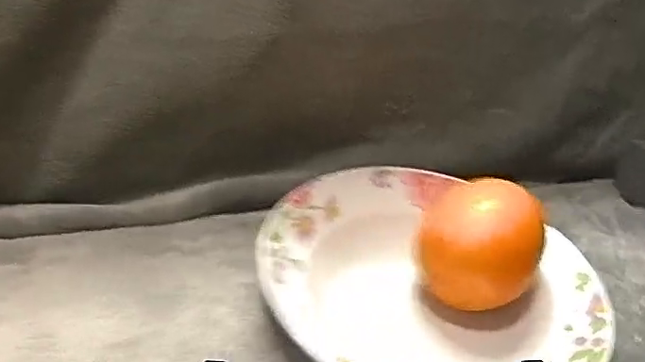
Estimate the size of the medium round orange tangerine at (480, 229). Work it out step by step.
Physical size ~ 6.4 cm
Opposite edges: (480, 179), (480, 310)
Apparent size = 310 - 179 = 131 px
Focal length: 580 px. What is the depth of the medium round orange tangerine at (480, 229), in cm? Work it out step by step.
Depth = focal length * physical size / apparent size = 580 * 6.4 / 131 = 28.3 cm
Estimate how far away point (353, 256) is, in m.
0.305
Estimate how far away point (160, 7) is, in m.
0.248
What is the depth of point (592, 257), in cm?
36.6
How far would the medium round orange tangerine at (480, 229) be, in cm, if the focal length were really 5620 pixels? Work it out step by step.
Depth = focal length * physical size / apparent size = 5620 * 6.4 / 131 = 274.6 cm
